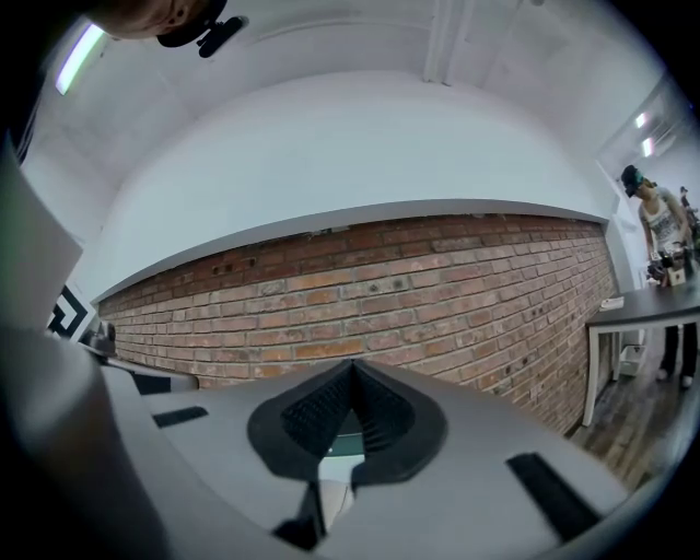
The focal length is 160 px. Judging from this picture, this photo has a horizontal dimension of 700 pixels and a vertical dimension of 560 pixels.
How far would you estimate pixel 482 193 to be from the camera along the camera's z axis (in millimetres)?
482

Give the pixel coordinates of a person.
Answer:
(662, 220)

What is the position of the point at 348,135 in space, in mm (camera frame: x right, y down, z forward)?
(-14, -622, 578)

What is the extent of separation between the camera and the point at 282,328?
0.540m

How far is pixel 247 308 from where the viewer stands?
561mm

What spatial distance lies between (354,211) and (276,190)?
294mm

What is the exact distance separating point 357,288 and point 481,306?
18.83 inches

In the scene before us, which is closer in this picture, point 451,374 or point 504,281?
point 451,374

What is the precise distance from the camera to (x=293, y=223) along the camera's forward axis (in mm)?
508

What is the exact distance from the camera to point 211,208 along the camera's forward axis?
522 mm

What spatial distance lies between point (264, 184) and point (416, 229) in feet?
1.986

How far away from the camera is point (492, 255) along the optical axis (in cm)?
57.1

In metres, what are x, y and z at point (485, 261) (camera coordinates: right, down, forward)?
(0.544, -0.072, 0.566)

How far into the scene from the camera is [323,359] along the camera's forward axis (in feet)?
1.668

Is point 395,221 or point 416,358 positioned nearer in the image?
point 416,358

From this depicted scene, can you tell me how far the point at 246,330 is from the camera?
1.780 feet

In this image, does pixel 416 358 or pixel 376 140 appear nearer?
pixel 416 358

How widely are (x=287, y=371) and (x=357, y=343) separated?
26.0 centimetres
